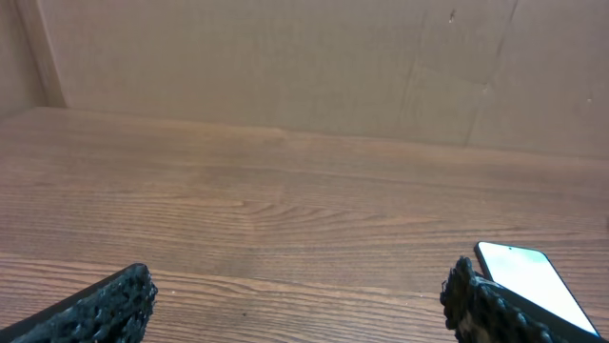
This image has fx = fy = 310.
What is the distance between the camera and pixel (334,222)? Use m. It's 0.382 m away.
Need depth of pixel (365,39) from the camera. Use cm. Close to 53.9 cm.
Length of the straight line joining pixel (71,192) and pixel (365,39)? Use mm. 501 mm
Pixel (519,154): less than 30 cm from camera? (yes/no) no
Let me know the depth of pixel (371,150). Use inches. 22.3 in from the camera.
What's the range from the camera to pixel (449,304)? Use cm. It's 9.8 cm away.
